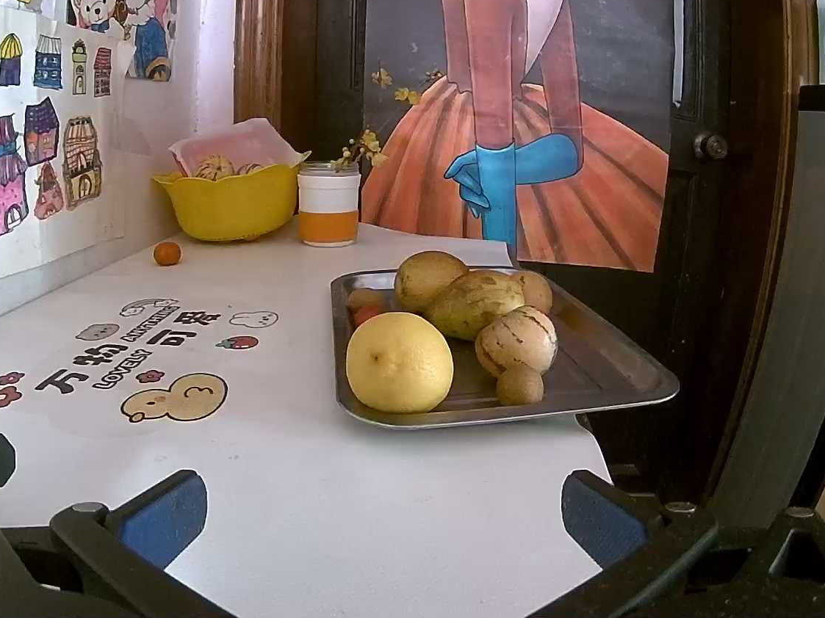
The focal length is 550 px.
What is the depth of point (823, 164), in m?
0.58
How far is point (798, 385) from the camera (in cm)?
66.2
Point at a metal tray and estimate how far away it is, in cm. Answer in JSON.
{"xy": [599, 368], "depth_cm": 35.0}
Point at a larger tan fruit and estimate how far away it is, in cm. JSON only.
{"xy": [400, 368], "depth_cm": 26.4}
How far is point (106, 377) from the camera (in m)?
0.33
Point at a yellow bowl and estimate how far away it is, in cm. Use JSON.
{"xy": [240, 206], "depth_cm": 66.0}
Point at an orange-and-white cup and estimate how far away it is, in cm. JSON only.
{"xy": [330, 196], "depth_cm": 67.1}
